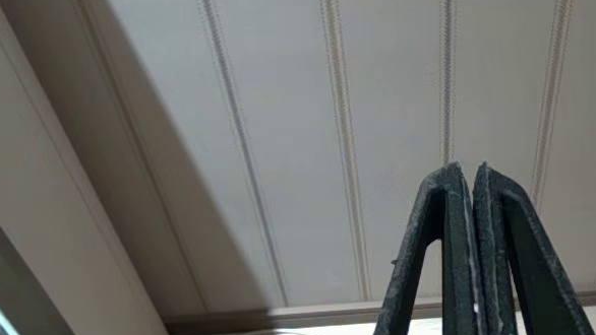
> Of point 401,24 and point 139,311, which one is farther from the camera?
point 139,311
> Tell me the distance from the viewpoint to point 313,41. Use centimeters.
66.4cm
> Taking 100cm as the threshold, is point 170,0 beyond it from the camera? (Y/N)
N
